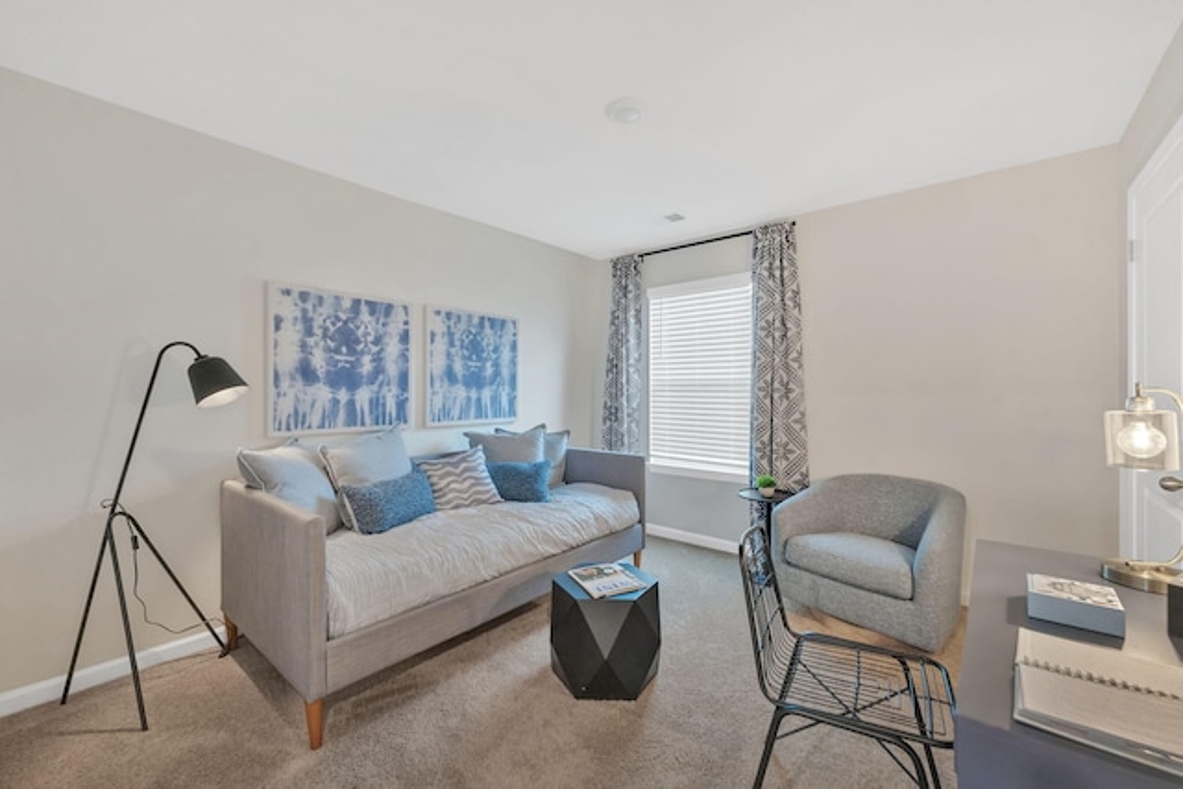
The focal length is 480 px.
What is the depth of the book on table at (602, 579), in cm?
221.1
